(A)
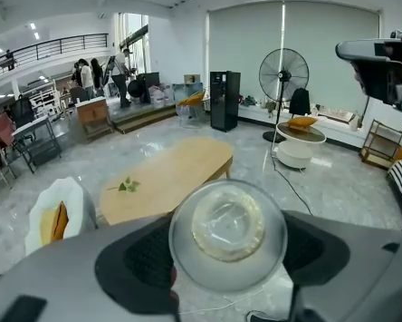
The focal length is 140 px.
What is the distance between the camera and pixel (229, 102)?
2.29 m
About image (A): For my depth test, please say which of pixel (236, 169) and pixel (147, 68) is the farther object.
pixel (147, 68)
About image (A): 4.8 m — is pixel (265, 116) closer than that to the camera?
yes
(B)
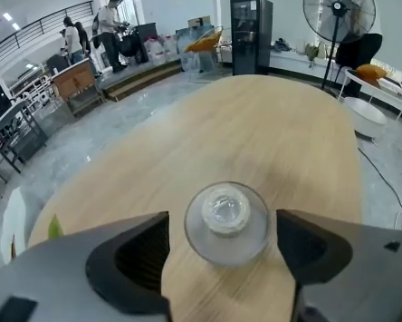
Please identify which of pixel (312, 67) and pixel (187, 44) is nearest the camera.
pixel (312, 67)
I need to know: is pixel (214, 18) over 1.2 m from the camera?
yes
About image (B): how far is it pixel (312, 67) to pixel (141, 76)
3.07 m
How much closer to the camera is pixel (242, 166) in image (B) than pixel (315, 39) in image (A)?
1.12 m
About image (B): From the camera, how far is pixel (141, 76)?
2.34 m
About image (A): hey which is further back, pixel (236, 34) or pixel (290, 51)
pixel (236, 34)
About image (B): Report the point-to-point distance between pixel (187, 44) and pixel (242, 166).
2.79 m
